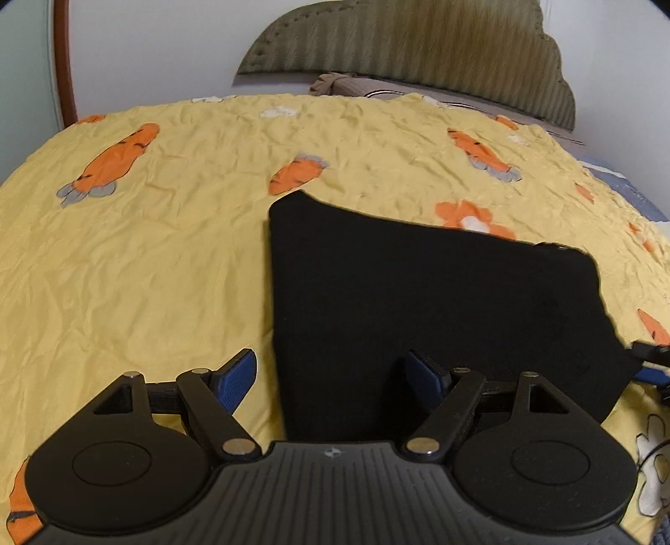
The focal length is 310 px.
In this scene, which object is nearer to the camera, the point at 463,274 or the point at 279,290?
the point at 279,290

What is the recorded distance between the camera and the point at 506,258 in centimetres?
23.9

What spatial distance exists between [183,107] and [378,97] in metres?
0.58

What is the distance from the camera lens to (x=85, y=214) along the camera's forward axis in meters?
0.24

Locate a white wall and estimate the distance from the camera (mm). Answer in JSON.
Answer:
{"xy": [159, 50], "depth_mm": 833}

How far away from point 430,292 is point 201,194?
22.7 centimetres

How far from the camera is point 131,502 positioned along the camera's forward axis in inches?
1.52

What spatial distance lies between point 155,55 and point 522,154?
1280 millimetres

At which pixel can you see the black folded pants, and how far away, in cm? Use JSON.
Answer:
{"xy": [440, 302], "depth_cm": 19.9}

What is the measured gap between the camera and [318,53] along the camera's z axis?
0.99 metres

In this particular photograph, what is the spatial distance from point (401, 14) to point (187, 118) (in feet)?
3.54

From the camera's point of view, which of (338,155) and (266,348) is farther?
(338,155)

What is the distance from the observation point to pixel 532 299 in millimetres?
211

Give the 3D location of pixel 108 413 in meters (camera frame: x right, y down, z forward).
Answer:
(-0.068, 0.040, 0.072)

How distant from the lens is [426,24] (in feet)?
3.16

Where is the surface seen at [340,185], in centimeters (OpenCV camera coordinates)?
(0.9, -10.0, 31.9)

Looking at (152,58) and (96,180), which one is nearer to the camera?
(96,180)

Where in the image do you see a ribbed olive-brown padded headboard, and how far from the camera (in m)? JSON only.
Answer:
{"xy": [419, 46], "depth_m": 1.040}

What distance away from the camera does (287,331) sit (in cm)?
17.2

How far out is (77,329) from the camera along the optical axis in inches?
6.26
